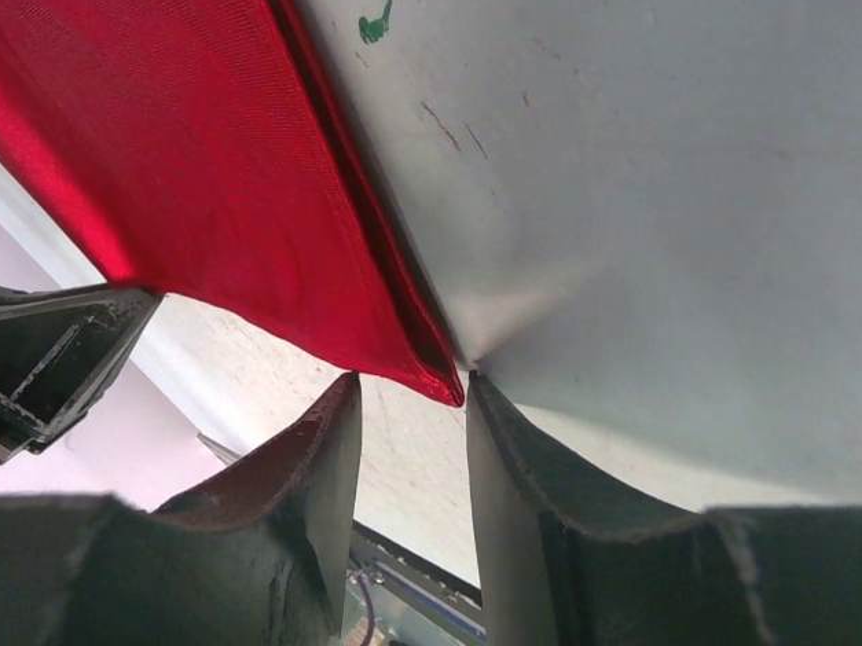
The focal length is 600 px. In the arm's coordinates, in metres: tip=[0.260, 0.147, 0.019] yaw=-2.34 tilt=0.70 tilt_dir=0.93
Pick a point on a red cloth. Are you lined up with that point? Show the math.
Red cloth: at (142, 92)
Going straight down, the gripper lands at: (421, 375)
Gap right in the image ≈ -0.096 m
Gap up in the image ≈ 0.038 m
Image right, in the arm's axes = (cos(yaw), sin(yaw)) = (cos(-2.34), sin(-2.34)) = (-0.696, -0.718)
Image up, in the arm's axes = (-sin(yaw), cos(yaw)) = (0.718, -0.696)
Move = gap right × image right + gap up × image up = -0.096 × (-0.696, -0.718) + 0.038 × (0.718, -0.696) = (0.094, 0.042) m
Goal = tip + move = (0.260, 0.147) + (0.094, 0.042) = (0.354, 0.189) m
Length of the move = √(0.094² + 0.042²) = 0.103 m
Lined up (within 0.02 m)? 0.103 ≥ 0.02, so no
